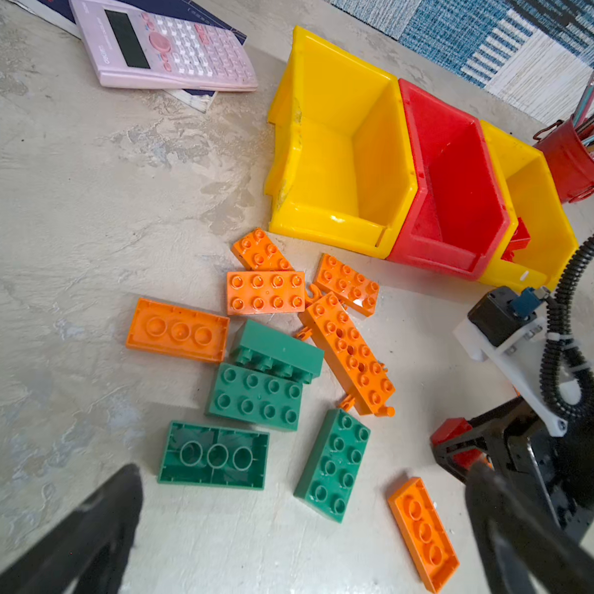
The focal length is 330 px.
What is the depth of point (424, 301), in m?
0.36
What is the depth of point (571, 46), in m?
0.60
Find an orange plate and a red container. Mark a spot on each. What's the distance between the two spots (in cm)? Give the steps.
Orange plate: at (257, 291), depth ≈ 26.2 cm
Red container: at (455, 225), depth ≈ 39.8 cm
Difference across the image ≈ 23.0 cm
Depth difference = 39.8 - 26.2 = 13.6 cm
Distance = √(difference across the image² + depth difference²) = √(23.0² + 13.6²) = 26.7 cm
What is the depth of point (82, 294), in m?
0.23
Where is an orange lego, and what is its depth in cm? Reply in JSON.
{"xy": [412, 508], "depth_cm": 26.3}
